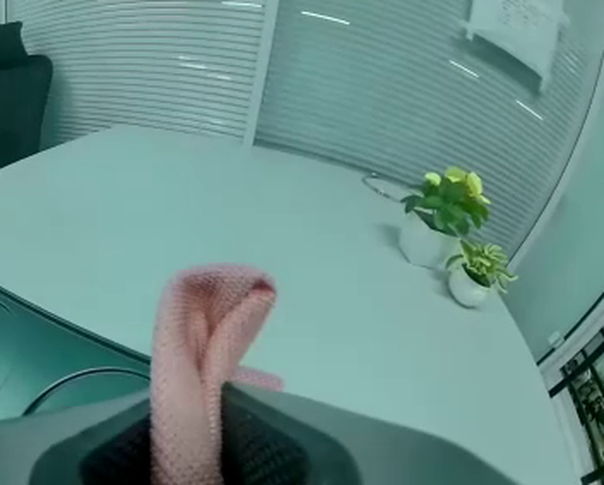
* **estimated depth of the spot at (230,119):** 712 millimetres
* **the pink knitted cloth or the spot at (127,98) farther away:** The spot at (127,98)
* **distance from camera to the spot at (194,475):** 58 millimetres
